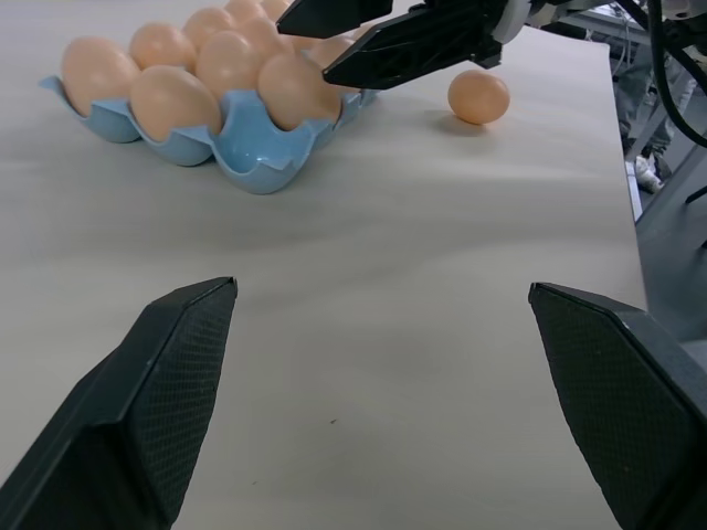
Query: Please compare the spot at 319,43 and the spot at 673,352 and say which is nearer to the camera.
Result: The spot at 673,352.
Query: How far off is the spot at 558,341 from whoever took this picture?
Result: Roughly 9.0cm.
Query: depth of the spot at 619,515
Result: Roughly 7.0cm.
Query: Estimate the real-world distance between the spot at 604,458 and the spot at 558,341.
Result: Roughly 2.4cm.
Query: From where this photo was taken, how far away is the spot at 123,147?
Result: Roughly 19.7cm.
